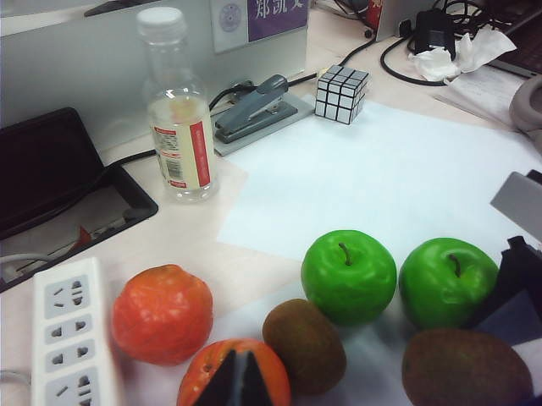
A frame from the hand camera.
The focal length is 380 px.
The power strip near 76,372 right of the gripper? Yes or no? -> No.
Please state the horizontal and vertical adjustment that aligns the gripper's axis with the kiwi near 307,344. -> Right 29 millimeters; down 142 millimeters.
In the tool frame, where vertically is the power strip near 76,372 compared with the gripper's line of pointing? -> Down 161 millimeters.
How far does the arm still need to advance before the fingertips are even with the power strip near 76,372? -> Roughly 117 millimeters.
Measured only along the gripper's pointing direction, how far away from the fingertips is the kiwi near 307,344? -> Roughly 127 millimeters.
